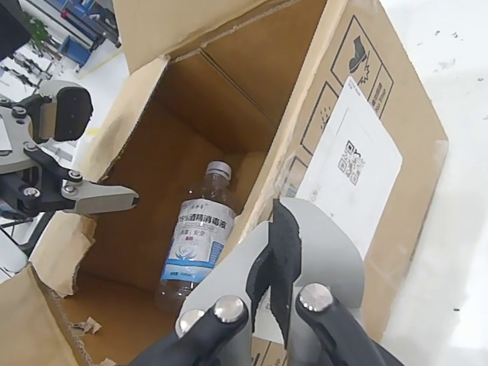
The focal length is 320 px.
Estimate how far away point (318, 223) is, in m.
0.102
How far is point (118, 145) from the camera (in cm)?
26.6
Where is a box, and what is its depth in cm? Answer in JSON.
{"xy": [245, 36], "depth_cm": 23.1}
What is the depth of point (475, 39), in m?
0.276
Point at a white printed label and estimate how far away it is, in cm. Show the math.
Position in the image: (203, 227)
Edges: (188, 281), (211, 201)
Size in the image = sqrt((211 - 188)^2 + (281 - 201)^2) = 83 px
Actual size: about 7.7 cm
Distance from the camera = focal length * actual size / size in the image = 320 * 7.7 / 83 = 29.7 cm
